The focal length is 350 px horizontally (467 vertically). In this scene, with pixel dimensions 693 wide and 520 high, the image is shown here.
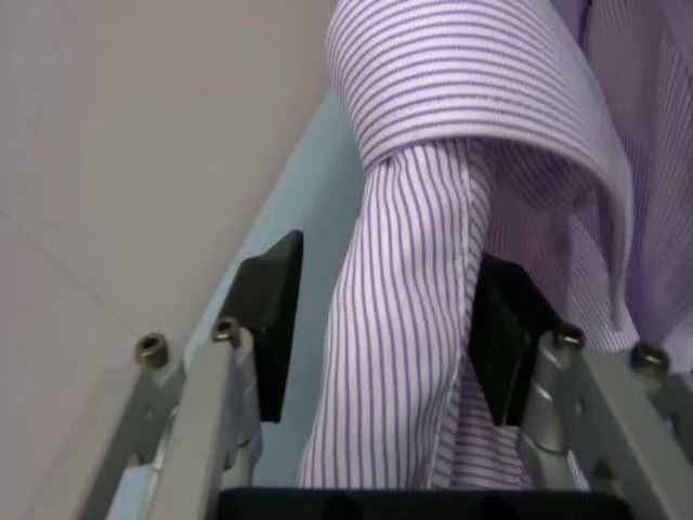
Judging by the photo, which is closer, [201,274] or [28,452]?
[28,452]

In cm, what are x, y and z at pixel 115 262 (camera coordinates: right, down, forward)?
(-29.1, 0.0, 44.5)

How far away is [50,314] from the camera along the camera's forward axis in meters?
0.392

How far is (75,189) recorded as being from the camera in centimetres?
41.3

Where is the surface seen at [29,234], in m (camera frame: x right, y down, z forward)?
(-0.343, -0.023, 0.381)

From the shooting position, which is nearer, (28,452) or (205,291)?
(28,452)

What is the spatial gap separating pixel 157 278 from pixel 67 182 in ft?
0.438

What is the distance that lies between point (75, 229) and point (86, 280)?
47mm

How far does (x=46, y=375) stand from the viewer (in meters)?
0.389

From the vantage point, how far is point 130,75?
0.463 metres

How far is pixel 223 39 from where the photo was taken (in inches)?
20.97

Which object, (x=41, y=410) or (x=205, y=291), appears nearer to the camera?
(x=41, y=410)

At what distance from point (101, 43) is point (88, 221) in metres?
0.170

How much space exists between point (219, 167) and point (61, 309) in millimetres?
241

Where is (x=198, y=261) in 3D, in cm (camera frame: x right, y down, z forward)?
(-21.8, -0.1, 52.9)

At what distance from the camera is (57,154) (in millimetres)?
402

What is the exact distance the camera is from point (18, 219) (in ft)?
1.228

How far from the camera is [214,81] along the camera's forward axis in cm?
53.0

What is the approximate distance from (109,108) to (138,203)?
0.093m

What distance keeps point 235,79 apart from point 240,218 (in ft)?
0.524

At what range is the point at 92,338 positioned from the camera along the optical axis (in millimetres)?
422
